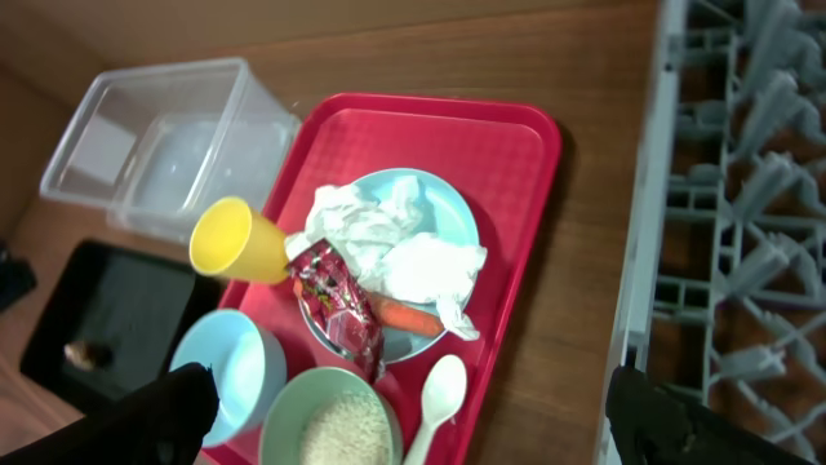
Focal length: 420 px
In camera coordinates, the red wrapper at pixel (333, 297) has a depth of 36.5 cm.
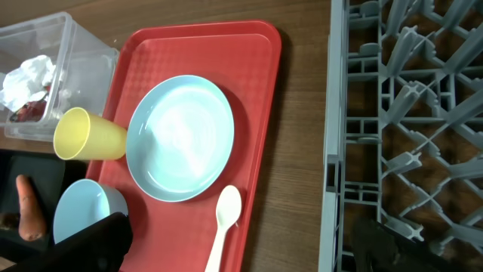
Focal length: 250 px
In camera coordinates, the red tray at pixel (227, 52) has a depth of 37.2 cm.
